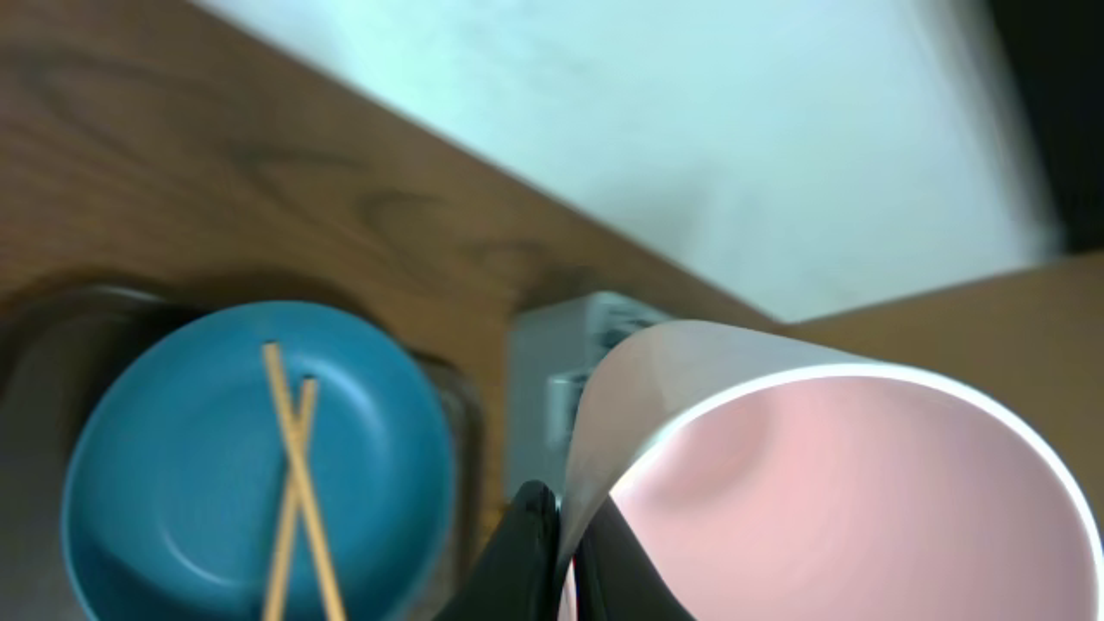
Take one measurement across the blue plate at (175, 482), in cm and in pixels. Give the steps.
Actual size ≈ 19.8 cm
Opposite edges: (71, 462), (450, 459)
Size in the image = √((450 − 71)² + (462 − 459)²) = 379 px
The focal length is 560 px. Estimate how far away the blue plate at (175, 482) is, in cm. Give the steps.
Distance from the camera = focal length × actual size / size in the image = 560 × 19.8 / 379 = 29.3 cm
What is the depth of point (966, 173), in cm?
56.1
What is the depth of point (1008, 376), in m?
0.753
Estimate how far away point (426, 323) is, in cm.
45.5
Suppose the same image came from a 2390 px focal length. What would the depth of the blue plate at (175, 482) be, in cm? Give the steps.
Distance from the camera = focal length × actual size / size in the image = 2390 × 19.8 / 379 = 124.9 cm
